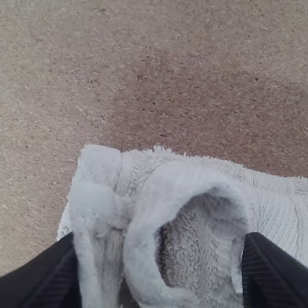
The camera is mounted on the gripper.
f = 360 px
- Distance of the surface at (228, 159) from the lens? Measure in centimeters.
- 15.8 centimeters from the camera.
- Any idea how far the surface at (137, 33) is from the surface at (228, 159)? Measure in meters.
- That's roughly 0.072 meters.
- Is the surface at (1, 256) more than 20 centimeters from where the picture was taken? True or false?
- false
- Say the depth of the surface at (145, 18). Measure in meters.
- 0.156 meters from the camera.
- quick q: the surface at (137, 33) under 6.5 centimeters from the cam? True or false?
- false
